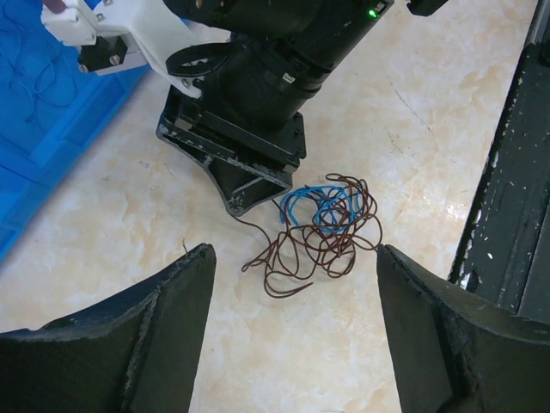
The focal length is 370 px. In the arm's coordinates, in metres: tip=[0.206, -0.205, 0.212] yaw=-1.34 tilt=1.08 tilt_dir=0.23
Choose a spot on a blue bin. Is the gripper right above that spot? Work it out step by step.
Blue bin: pixel (19, 112)
Where the gripper would land: (297, 273)
Error right in the picture ~ -0.269 m
Error up in the picture ~ 0.152 m
Picture right, in the arm's axes = (cos(yaw), sin(yaw)) = (cos(-1.34), sin(-1.34)) = (0.229, -0.973)
Picture up, in the arm's axes = (-sin(yaw), cos(yaw)) = (0.973, 0.229)
Move = error right * picture right + error up * picture up = -0.269 * (0.229, -0.973) + 0.152 * (0.973, 0.229) = (0.086, 0.297) m
Goal = tip + move = (0.206, -0.205) + (0.086, 0.297) = (0.292, 0.092) m
Distance to move = sqrt(0.086**2 + 0.297**2) = 0.309 m
Lined up (within 0.02 m)? 0.309 >= 0.02, so no
